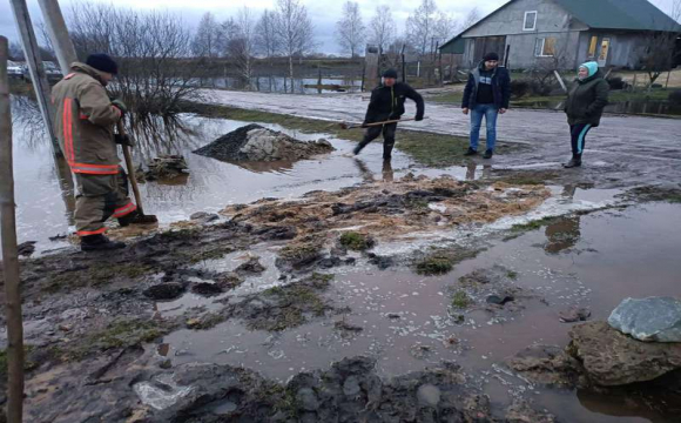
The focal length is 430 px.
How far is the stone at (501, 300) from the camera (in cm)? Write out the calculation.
Opposite edges: (486, 299), (513, 300)
True size ≈ 21.2 cm
Size in pixels = sqrt((513 - 486)^2 + (300 - 299)^2) = 27 px
Depth = focal length * true size / size in pixels = 430 * 21.2 / 27 = 337.6 cm
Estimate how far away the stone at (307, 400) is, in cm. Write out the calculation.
Opposite edges: (307, 387), (307, 410)
True size ≈ 12.5 cm
Size in pixels = 410 - 387 = 23 px
Depth = focal length * true size / size in pixels = 430 * 12.5 / 23 = 233.7 cm
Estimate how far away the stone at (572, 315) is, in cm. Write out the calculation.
Opposite edges: (558, 317), (590, 312)
True size ≈ 23.3 cm
Size in pixels = sqrt((590 - 558)^2 + (317 - 312)^2) = 32 px
Depth = focal length * true size / size in pixels = 430 * 23.3 / 32 = 313.1 cm
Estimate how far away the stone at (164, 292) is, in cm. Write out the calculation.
Opposite edges: (144, 294), (185, 288)
True size ≈ 33.4 cm
Size in pixels = sqrt((185 - 144)^2 + (294 - 288)^2) = 41 px
Depth = focal length * true size / size in pixels = 430 * 33.4 / 41 = 350.3 cm
